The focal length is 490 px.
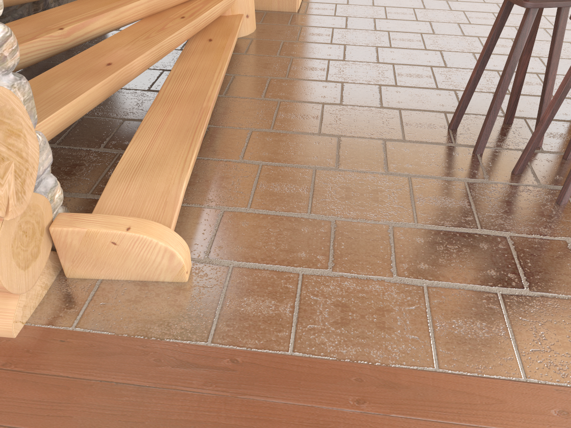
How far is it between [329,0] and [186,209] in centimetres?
389

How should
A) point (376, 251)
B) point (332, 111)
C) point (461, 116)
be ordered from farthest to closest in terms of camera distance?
point (332, 111)
point (461, 116)
point (376, 251)

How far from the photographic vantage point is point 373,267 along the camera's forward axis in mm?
2138

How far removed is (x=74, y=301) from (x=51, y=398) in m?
0.42

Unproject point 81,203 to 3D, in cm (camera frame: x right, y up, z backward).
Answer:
(-101, 5, -244)

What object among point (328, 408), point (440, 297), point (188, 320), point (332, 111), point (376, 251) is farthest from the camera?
point (332, 111)

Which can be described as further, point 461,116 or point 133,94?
point 133,94

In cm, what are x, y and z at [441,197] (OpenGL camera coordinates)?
(81, 9, -256)

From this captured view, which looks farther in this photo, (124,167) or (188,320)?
(124,167)

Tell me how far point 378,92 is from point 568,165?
1333 mm

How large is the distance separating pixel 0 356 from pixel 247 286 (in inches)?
36.1

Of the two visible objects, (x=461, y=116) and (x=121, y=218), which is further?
(x=461, y=116)

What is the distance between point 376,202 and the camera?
2514 mm

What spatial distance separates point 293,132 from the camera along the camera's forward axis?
10.1 ft

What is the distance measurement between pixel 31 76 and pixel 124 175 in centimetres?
194

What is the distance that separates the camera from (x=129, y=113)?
3207 mm

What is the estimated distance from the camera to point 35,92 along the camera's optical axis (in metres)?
2.35

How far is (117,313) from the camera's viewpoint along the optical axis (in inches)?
75.1

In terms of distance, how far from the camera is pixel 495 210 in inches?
97.7

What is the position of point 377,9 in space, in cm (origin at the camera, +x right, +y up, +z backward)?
(96, 215, -520)

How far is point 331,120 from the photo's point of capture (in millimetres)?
3200

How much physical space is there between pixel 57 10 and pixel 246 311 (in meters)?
2.34

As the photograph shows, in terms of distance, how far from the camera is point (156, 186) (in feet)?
7.34
